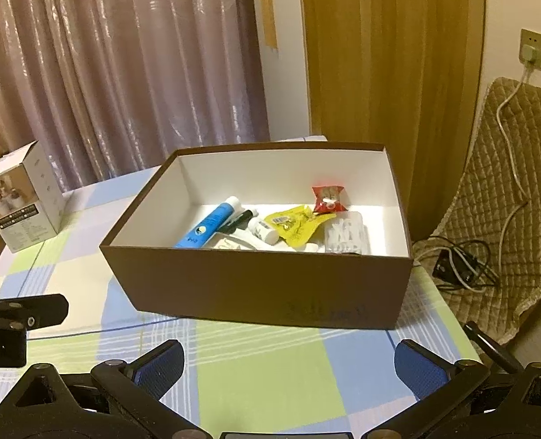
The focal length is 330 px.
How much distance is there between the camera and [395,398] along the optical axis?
0.28 meters

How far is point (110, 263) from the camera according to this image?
1.190ft

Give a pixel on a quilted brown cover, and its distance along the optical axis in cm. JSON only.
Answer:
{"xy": [532, 204], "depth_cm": 57.5}

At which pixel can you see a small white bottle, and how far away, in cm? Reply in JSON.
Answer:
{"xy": [265, 229], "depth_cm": 47.9}

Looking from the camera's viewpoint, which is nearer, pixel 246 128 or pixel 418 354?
pixel 418 354

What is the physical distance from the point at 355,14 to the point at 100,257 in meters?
0.71

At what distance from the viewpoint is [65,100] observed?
51.00 inches

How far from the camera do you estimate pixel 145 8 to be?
3.936ft

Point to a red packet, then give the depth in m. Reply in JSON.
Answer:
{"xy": [329, 197], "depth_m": 0.484}

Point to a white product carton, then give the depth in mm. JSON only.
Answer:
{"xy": [22, 197], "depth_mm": 525}

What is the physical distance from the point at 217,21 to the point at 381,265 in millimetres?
1408

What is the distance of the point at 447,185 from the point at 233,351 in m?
0.89

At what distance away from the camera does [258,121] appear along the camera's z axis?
1.61 metres

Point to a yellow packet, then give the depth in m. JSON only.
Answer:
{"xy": [298, 224], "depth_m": 0.482}

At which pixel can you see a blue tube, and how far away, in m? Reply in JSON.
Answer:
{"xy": [209, 224], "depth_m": 0.508}

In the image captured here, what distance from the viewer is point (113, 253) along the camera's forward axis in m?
0.35

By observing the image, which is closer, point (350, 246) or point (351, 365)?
point (351, 365)

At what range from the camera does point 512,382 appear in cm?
6.5

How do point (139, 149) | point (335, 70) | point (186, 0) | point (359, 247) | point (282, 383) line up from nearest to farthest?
point (282, 383) < point (359, 247) < point (335, 70) < point (186, 0) < point (139, 149)

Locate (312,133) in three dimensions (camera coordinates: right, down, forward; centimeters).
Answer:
(10.1, -21.1, 79.2)

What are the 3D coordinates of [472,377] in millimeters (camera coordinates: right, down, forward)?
(54, 40, 69)

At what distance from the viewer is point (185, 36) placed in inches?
51.58

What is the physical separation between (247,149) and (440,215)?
794 mm
